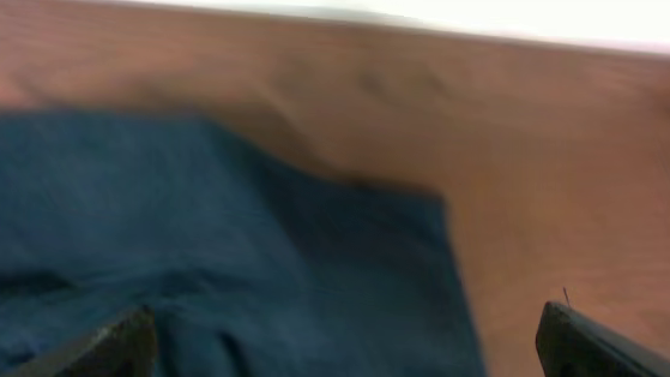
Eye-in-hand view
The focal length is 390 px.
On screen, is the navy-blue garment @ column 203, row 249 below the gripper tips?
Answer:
No.
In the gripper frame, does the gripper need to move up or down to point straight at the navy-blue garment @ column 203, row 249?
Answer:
Down.
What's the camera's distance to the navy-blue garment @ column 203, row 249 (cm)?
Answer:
34.5 cm.
